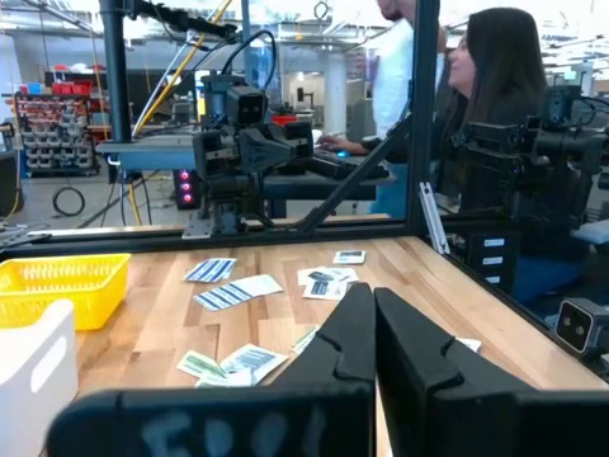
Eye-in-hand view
Identify whichever of the surface at (458, 298) and the surface at (199, 267) lies farther from the camera.
A: the surface at (458, 298)
B: the surface at (199, 267)

B

Need depth of the surface at (0, 165) from the camera.
A: 1852 mm
B: 3429 mm

B

The surface at (229, 291) is how far from the camera?
A: 711 mm
B: 1554 mm
C: 481 mm
D: 1051 mm

C

